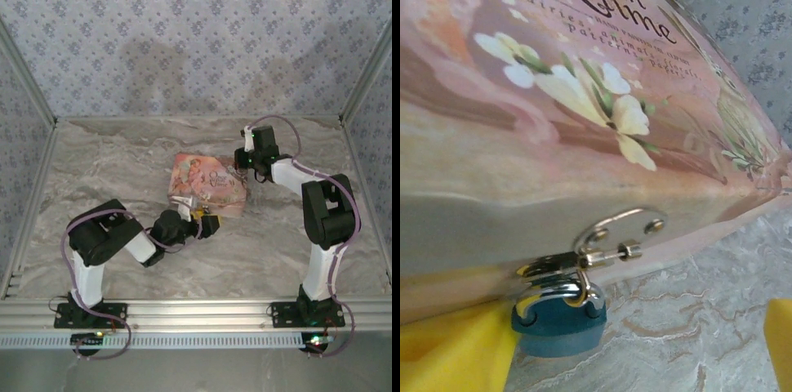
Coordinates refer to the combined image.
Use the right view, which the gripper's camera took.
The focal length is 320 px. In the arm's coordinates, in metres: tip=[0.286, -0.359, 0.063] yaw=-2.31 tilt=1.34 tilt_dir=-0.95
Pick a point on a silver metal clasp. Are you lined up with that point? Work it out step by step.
Silver metal clasp: at (607, 241)
Where the gripper would land if lowered vertically: (553, 357)
Error right in the picture ~ -0.020 m, ignoring height (the point only appears right of the landing spot because of the viewpoint)
Error up in the picture ~ 0.009 m
Picture right, in the arm's axes = (cos(yaw), sin(yaw)) = (cos(-2.31), sin(-2.31)) = (-0.674, -0.739)
Picture up, in the arm's axes = (-sin(yaw), cos(yaw)) = (0.739, -0.674)
Move = error right * picture right + error up * picture up = -0.020 * (-0.674, -0.739) + 0.009 * (0.739, -0.674) = (0.020, 0.009) m
New position = tip + move = (0.286, -0.359) + (0.020, 0.009) = (0.306, -0.350) m
Distance to move = sqrt(0.020**2 + 0.009**2) = 0.022 m
Lined up (within 0.02 m)? 0.022 >= 0.02, so no
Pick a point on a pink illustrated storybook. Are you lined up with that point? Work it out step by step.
Pink illustrated storybook: at (534, 155)
Where the gripper would land if lowered vertically: (553, 357)
Error right in the picture ~ -0.050 m
Error up in the picture ~ 0.003 m
Picture right, in the arm's axes = (cos(yaw), sin(yaw)) = (cos(-2.31), sin(-2.31)) = (-0.674, -0.739)
Picture up, in the arm's axes = (-sin(yaw), cos(yaw)) = (0.739, -0.674)
Move = error right * picture right + error up * picture up = -0.050 * (-0.674, -0.739) + 0.003 * (0.739, -0.674) = (0.036, 0.035) m
New position = tip + move = (0.286, -0.359) + (0.036, 0.035) = (0.322, -0.324) m
Distance to move = sqrt(0.036**2 + 0.035**2) = 0.050 m
Lined up (within 0.02 m)? 0.050 >= 0.02, so no
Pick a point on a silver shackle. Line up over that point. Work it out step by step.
Silver shackle: at (555, 290)
Where the gripper would land if lowered vertically: (553, 357)
Error right in the picture ~ -0.027 m
Error up in the picture ~ -0.003 m
Picture right, in the arm's axes = (cos(yaw), sin(yaw)) = (cos(-2.31), sin(-2.31)) = (-0.674, -0.739)
Picture up, in the arm's axes = (-sin(yaw), cos(yaw)) = (0.739, -0.674)
Move = error right * picture right + error up * picture up = -0.027 * (-0.674, -0.739) + (-0.003) * (0.739, -0.674) = (0.016, 0.022) m
New position = tip + move = (0.286, -0.359) + (0.016, 0.022) = (0.302, -0.337) m
Distance to move = sqrt(0.016**2 + 0.022**2) = 0.027 m
Lined up already (within 0.02 m)? 0.027 >= 0.02, so no
